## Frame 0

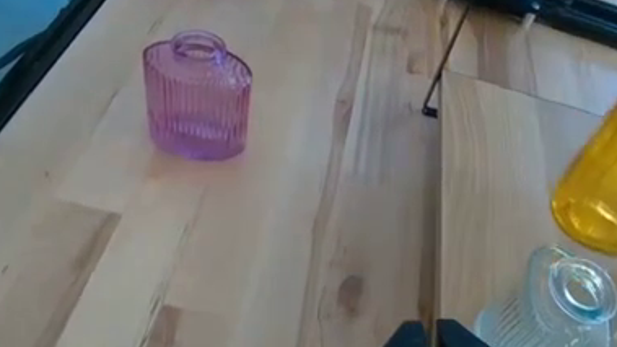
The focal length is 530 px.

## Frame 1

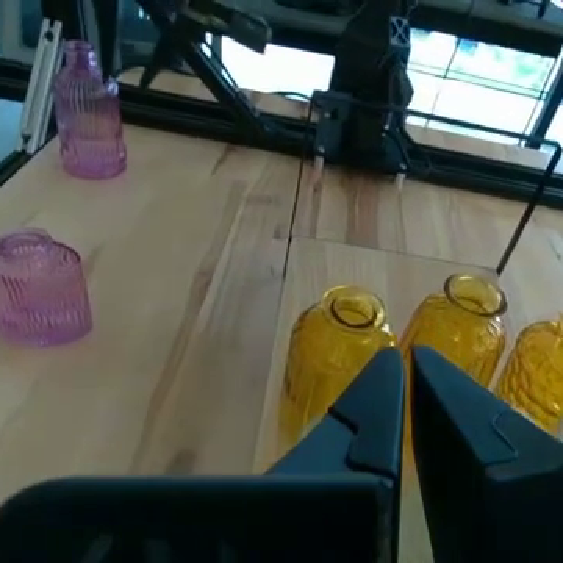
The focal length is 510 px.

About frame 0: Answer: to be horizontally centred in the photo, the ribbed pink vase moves right.
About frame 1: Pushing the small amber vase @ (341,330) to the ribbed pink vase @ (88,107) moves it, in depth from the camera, farther
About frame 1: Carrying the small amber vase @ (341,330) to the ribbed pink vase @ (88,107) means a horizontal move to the left in the frame.
